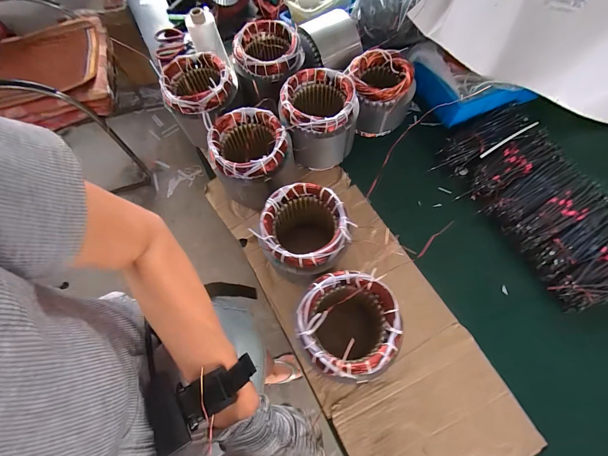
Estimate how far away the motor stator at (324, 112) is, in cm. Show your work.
Edges: (319, 67), (319, 170)
Actual size ≈ 21.2 cm
Apparent size = 170 − 67 = 103 px
Focal length ≈ 300 px
Distance from the camera = focal length × actual size / apparent size = 300 × 21.2 / 103 = 61.7 cm
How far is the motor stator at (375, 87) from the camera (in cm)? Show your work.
Edges: (378, 48), (378, 136)
Actual size ≈ 19.4 cm
Apparent size = 136 − 48 = 88 px
Distance from the camera = focal length × actual size / apparent size = 300 × 19.4 / 88 = 66.1 cm
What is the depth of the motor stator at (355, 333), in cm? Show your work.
Edges: (349, 270), (349, 382)
Actual size ≈ 17.6 cm
Apparent size = 382 − 270 = 112 px
Distance from the camera = focal length × actual size / apparent size = 300 × 17.6 / 112 = 47.1 cm
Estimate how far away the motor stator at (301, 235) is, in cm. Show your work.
Edges: (249, 229), (349, 229)
Actual size ≈ 17.8 cm
Apparent size = 349 − 249 = 100 px
Distance from the camera = focal length × actual size / apparent size = 300 × 17.8 / 100 = 53.4 cm
